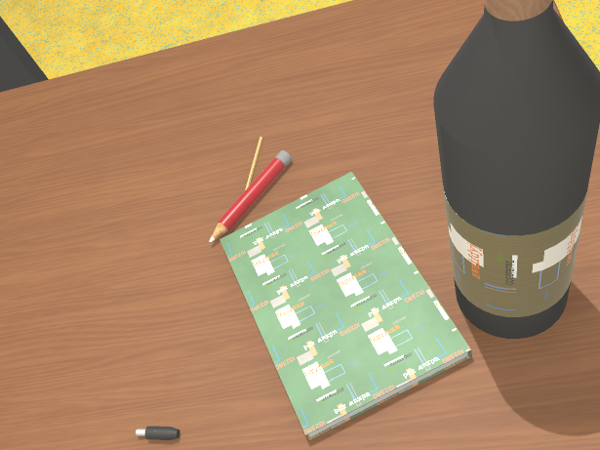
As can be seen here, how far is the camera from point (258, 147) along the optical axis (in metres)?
0.705

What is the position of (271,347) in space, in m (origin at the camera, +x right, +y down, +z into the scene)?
(-0.024, 0.105, 0.555)

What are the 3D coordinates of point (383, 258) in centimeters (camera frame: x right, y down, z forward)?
(7.4, 2.9, 57.7)

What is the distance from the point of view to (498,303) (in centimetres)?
48.0

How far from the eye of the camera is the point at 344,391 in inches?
20.41

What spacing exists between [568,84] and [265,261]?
341 millimetres

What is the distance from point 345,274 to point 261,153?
0.634ft

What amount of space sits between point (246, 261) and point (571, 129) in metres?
0.345

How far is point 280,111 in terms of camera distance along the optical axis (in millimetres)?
732

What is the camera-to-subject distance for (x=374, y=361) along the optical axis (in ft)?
1.727

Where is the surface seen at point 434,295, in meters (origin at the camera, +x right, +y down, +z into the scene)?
(0.112, 0.059, 0.547)

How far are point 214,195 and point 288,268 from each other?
14.1 centimetres

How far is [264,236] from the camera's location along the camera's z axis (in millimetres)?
622

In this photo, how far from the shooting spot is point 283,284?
1.927ft

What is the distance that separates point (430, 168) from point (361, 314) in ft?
0.568

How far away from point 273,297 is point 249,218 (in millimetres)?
108

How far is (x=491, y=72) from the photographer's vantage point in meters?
0.325

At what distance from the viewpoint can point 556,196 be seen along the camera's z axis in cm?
37.2
